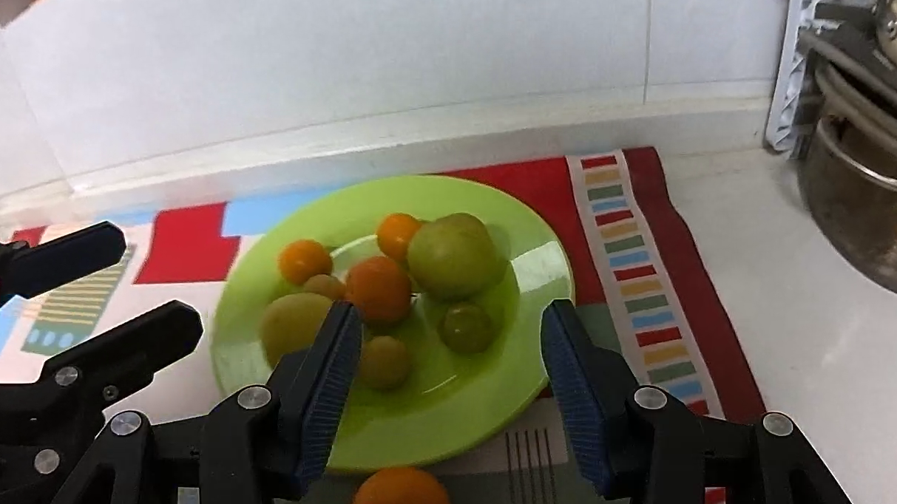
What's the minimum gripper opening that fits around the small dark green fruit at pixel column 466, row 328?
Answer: 0.029 metres.
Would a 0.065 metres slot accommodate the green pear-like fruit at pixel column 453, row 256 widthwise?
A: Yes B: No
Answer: A
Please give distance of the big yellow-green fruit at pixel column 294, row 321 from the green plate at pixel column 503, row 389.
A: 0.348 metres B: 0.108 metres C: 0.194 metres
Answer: B
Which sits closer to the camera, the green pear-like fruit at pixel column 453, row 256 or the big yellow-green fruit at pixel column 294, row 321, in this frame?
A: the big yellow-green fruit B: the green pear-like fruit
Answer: A
